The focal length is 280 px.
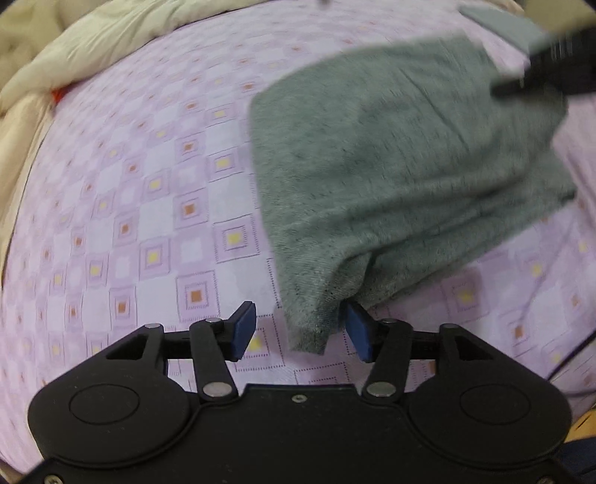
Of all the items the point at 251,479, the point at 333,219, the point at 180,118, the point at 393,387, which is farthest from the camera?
the point at 180,118

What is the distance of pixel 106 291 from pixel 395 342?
0.775 ft

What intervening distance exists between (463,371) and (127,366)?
0.305 ft

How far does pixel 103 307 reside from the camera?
197 mm

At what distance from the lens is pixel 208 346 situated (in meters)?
0.08

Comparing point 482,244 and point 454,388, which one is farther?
point 482,244

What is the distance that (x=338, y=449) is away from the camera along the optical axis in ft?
0.14

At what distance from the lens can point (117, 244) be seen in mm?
219

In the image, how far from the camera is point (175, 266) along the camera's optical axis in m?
0.20

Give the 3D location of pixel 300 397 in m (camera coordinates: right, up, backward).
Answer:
(0.000, -0.036, -0.059)

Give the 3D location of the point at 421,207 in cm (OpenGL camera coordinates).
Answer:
(7.3, 2.4, -15.7)

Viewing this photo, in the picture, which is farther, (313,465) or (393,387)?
(393,387)

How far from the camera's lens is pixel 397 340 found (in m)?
0.09

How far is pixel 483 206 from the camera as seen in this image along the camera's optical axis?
0.522 feet

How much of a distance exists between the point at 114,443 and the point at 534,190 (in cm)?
27.1

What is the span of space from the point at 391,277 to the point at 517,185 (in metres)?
0.13

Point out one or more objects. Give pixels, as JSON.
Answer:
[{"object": "grey pants", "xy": [402, 159]}, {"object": "pink patterned bed sheet", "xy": [149, 208]}]

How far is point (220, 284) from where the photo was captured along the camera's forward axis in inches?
7.44
